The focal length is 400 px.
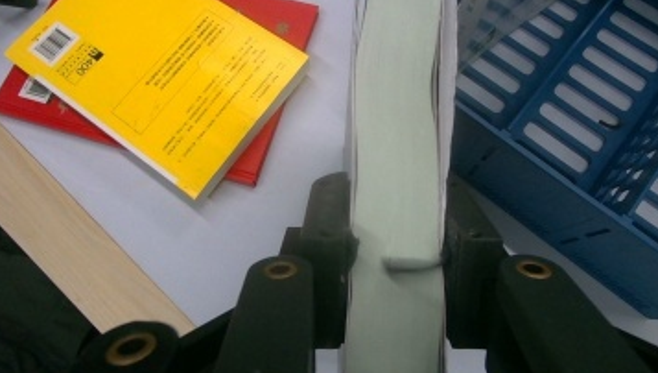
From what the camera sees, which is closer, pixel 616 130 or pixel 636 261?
pixel 636 261

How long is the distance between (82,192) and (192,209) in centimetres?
9.6

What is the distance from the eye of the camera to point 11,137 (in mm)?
377

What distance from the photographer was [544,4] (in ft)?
1.13

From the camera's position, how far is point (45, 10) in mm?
392

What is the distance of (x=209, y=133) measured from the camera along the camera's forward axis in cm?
31.6

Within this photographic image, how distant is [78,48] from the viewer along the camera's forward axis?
13.52 inches

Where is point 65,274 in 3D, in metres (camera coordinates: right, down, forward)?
(-0.216, 0.072, 0.340)

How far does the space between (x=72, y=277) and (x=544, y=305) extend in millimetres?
373

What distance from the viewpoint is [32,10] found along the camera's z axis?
39.1cm

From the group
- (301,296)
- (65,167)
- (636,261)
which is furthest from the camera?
(65,167)

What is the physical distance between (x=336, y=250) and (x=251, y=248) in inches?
10.06

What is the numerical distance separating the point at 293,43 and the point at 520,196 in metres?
0.22

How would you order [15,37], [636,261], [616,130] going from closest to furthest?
[636,261] < [616,130] < [15,37]

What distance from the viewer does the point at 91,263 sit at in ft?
1.11

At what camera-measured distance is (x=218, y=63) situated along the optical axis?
32.9 cm

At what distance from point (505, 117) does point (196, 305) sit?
0.29 meters

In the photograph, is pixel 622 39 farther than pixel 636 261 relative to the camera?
Yes

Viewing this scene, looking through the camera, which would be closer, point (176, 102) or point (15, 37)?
point (176, 102)

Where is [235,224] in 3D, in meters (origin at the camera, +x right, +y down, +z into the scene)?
(-0.075, 0.030, 0.326)

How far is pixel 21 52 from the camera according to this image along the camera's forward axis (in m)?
0.35

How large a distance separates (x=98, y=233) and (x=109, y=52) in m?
0.15

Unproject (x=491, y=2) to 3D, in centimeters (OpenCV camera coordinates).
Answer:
(10.5, -11.9, 25.1)
